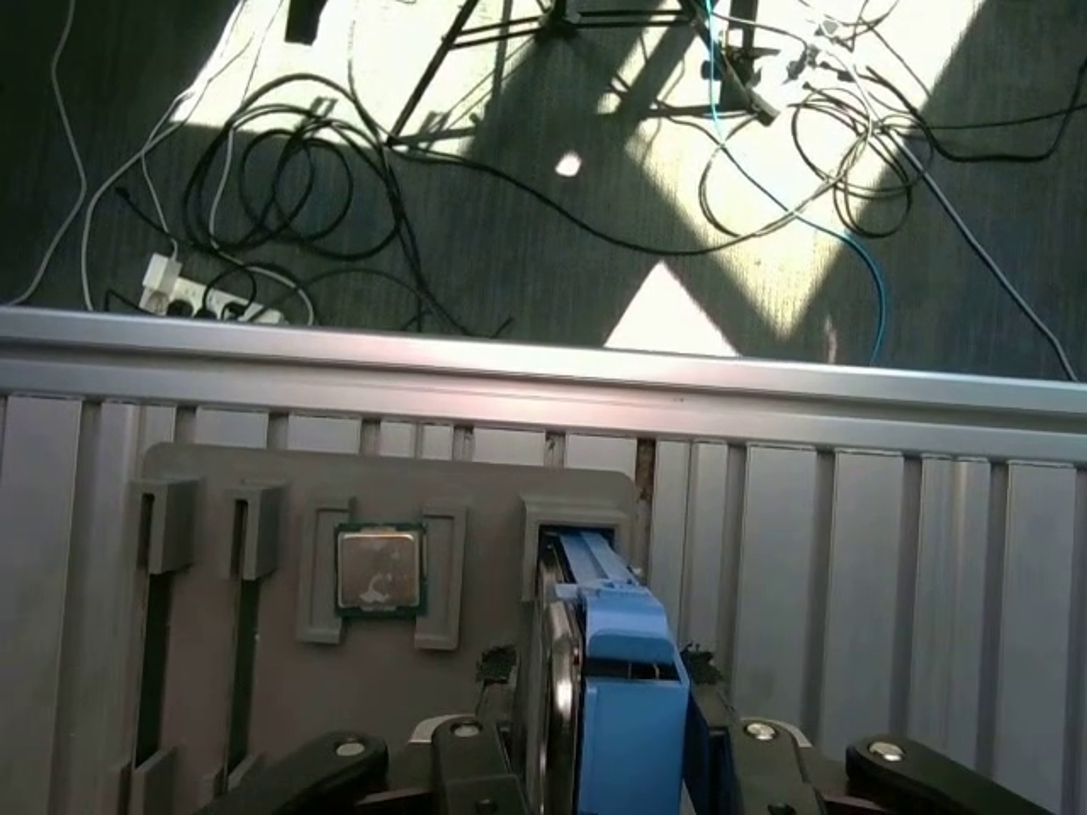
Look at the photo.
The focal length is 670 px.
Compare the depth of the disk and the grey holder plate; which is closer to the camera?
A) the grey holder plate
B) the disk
B
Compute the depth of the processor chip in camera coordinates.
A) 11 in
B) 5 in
A
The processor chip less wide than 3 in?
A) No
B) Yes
B
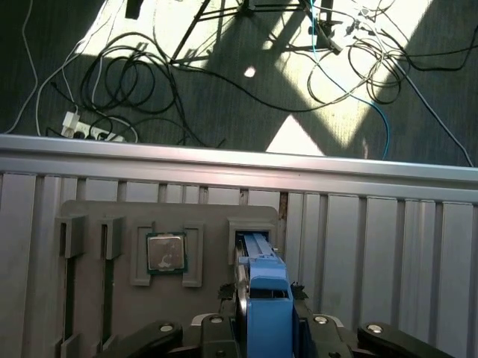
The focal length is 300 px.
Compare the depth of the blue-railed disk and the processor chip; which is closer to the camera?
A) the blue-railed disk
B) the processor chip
A
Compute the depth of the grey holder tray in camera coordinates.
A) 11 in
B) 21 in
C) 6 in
A
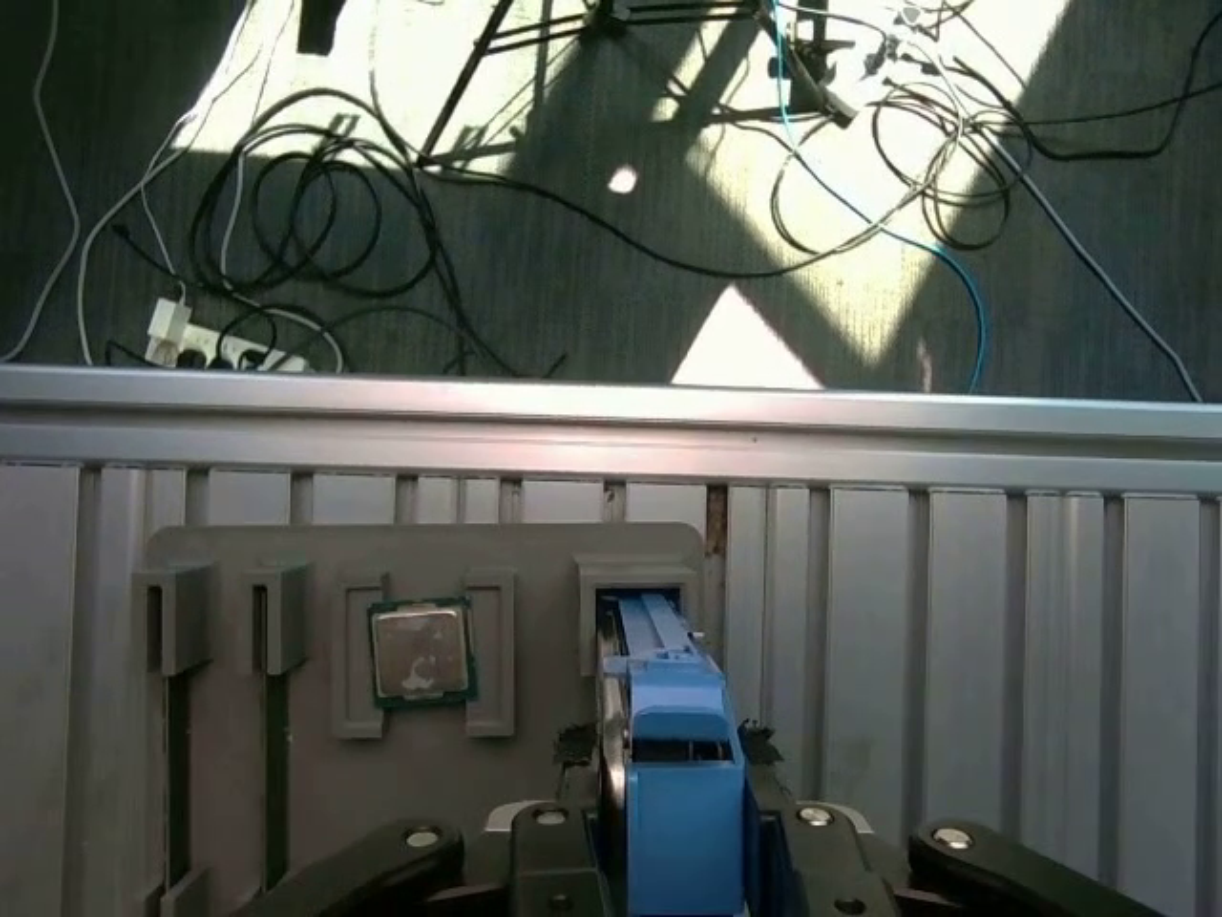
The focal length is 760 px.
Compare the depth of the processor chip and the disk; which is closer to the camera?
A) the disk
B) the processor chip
A
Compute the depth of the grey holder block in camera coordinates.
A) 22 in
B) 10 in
B
